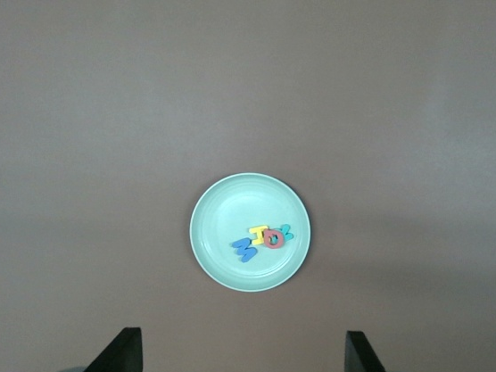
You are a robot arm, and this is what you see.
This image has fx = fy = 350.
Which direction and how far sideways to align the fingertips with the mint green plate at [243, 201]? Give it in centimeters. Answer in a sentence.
That's 2.8 centimeters left.
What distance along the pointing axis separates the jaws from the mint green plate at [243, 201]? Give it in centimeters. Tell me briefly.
Approx. 42.8 centimeters.
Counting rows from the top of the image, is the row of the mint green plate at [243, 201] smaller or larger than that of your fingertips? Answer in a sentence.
The row number is smaller for the mint green plate at [243, 201].
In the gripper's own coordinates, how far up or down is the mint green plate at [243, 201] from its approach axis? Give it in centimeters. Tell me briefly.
Roughly 5.3 centimeters up.
